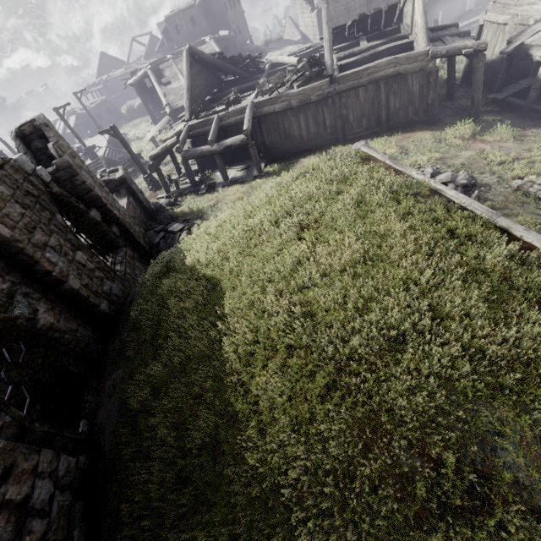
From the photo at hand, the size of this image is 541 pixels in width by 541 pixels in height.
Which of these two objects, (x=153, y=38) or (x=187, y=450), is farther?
(x=153, y=38)

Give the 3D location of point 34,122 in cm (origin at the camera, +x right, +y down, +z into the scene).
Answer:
(-783, -491, 896)

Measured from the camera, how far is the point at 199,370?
3.80m

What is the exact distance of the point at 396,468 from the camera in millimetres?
2516

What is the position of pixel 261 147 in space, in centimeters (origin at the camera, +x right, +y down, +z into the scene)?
(-57, -794, 1747)

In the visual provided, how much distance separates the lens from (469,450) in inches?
94.8

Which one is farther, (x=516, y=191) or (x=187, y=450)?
(x=516, y=191)

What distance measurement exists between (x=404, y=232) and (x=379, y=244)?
0.50 meters

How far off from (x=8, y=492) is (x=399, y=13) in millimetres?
26449

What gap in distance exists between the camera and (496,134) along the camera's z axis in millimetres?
13297

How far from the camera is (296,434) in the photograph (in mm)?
2920

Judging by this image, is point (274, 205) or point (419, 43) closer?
point (274, 205)

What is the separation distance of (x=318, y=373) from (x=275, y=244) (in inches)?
95.8

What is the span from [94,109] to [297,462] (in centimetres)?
5499

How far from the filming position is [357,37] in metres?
19.2

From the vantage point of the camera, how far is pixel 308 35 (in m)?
33.7

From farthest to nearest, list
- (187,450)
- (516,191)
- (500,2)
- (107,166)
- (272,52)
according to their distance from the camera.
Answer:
(272,52), (107,166), (500,2), (516,191), (187,450)

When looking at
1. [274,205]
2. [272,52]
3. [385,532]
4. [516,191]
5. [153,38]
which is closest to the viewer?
[385,532]

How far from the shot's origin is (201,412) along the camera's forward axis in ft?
11.3

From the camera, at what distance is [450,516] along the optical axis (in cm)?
227

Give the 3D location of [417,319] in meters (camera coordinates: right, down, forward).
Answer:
(1.69, 0.56, 3.12)

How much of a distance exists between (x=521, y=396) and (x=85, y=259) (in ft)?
28.3

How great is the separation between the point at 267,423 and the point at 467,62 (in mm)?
27100
